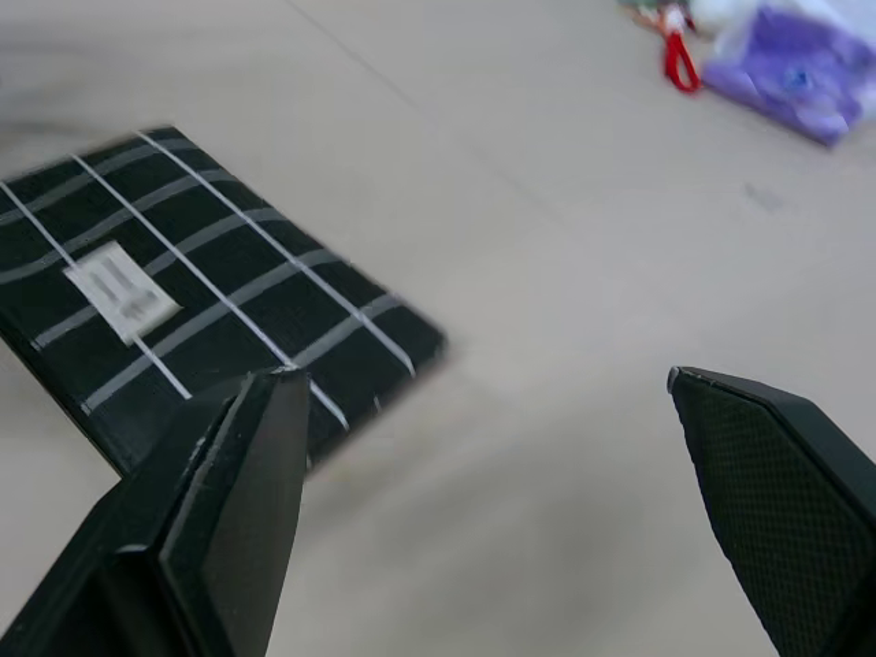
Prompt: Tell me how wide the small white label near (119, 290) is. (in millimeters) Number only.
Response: 26

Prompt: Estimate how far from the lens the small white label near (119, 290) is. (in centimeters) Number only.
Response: 23.0

